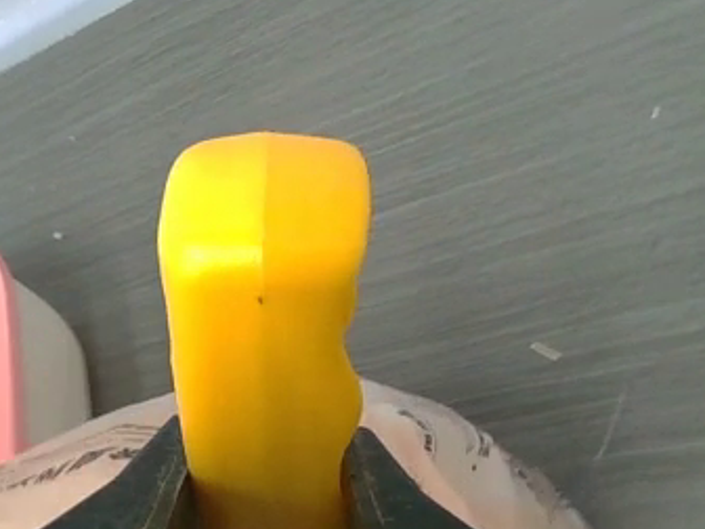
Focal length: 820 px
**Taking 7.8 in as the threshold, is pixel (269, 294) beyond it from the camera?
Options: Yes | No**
No

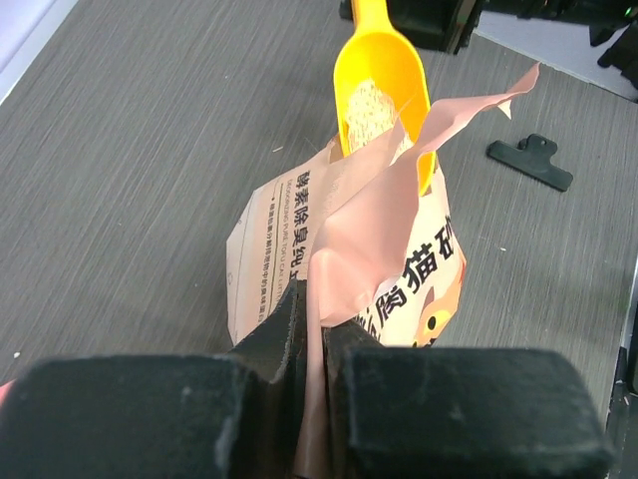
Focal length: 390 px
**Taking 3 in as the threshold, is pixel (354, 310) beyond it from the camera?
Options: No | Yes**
Yes

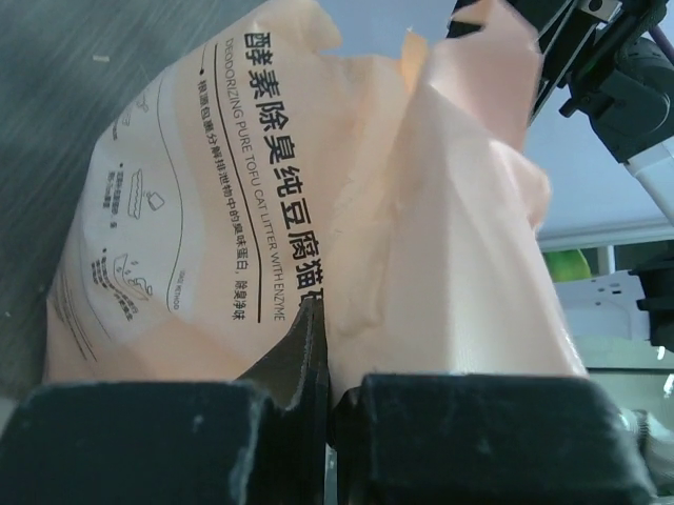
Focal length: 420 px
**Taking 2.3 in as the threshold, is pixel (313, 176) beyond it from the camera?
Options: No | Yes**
Yes

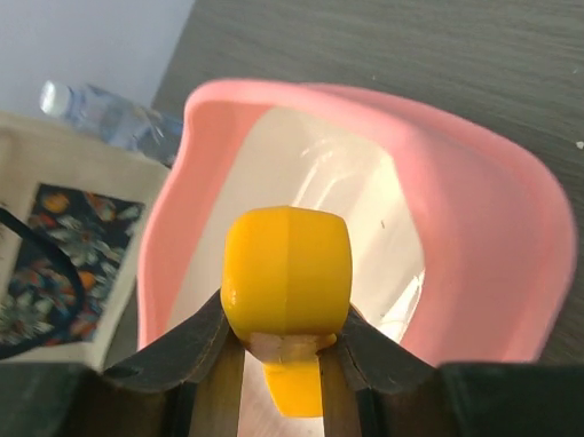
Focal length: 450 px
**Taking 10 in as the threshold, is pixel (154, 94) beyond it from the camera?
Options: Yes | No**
Yes

